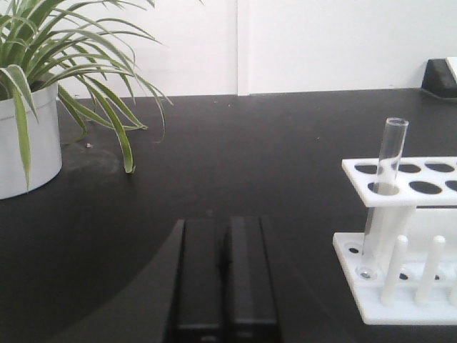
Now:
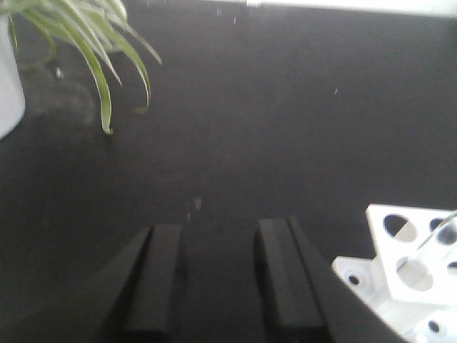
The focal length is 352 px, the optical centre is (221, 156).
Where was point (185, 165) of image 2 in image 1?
[196, 190]
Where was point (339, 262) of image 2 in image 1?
[338, 237]
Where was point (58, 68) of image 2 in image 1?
[88, 143]
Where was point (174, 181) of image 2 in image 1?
[188, 200]
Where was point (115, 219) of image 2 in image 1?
[139, 227]
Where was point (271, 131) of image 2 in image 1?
[267, 164]
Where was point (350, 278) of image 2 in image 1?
[351, 249]
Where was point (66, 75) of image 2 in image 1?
[95, 146]
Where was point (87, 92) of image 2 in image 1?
[112, 154]
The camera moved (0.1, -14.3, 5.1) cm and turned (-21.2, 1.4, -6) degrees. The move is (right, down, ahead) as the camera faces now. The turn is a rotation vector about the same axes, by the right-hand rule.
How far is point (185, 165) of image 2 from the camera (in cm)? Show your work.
Match in image 1: (196, 190)
Lens distortion: small
Without the rotation = (196, 190) rotated by (21.2, -1.4, 6) degrees = (190, 54)
Disparity in y = 54 - 165 = -111 px
Pixels from centre = 54 - 156 = -102 px
Depth = (focal length × move down - pixels from centre × move ahead) / disparity = (352 × (-14.3) - (-102) × 5.1) / (-111) = (-5033.6 - (-520.2)) / (-111) = -4513.4 / (-111) = 40.7 cm
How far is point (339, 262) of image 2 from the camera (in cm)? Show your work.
Match in image 1: (338, 237)
Lens distortion: small
Without the rotation = (338, 237) rotated by (21.2, -1.4, 6) degrees = (324, 116)
Disparity in y = 116 - 262 = -146 px
Pixels from centre = 116 - 156 = -40 px
Depth = (focal length × move down - pixels from centre × move ahead) / disparity = (352 × (-14.3) - (-40) × 5.1) / (-146) = (-5033.6 - (-204)) / (-146) = -4829.6 / (-146) = 33.1 cm
